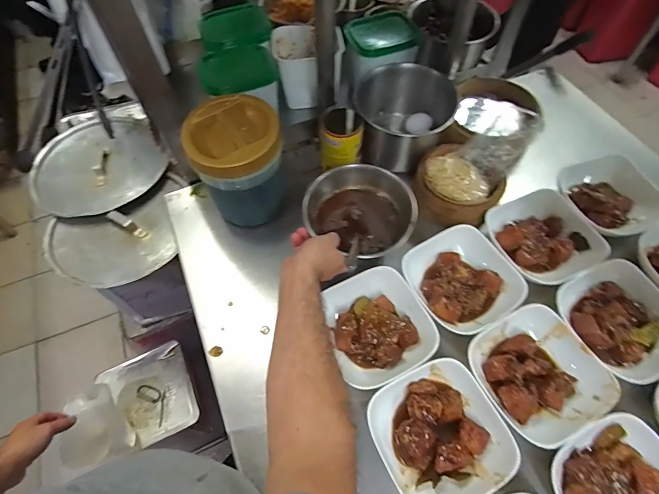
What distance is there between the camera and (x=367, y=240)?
0.59 m

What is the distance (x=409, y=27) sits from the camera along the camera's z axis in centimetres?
74.3

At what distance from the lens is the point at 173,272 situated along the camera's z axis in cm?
92.8

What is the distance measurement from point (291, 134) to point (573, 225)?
517 mm

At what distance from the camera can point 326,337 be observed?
1.323 ft

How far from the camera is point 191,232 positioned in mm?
654

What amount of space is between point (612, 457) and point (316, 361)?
1.265ft

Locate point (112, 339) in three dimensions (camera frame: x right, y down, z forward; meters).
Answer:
(-0.863, 0.367, 1.478)

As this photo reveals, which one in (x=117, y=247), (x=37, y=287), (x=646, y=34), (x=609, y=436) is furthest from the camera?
(x=646, y=34)

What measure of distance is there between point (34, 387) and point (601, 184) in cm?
186.6

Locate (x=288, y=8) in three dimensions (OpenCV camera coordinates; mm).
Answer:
(-95, -552, 859)

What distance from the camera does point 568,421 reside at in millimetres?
458

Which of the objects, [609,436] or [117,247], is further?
[117,247]

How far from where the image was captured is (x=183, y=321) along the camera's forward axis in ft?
3.63

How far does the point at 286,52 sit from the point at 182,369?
33.75 inches

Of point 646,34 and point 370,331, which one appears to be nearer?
point 370,331

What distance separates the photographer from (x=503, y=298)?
1.781 feet

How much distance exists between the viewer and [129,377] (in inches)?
40.50

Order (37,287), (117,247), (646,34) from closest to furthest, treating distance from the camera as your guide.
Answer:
(117,247), (37,287), (646,34)

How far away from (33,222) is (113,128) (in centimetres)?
117.4

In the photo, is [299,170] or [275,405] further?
[299,170]

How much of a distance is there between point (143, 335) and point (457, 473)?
0.96 meters

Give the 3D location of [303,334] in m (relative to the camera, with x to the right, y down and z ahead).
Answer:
(-0.027, 0.091, 0.386)
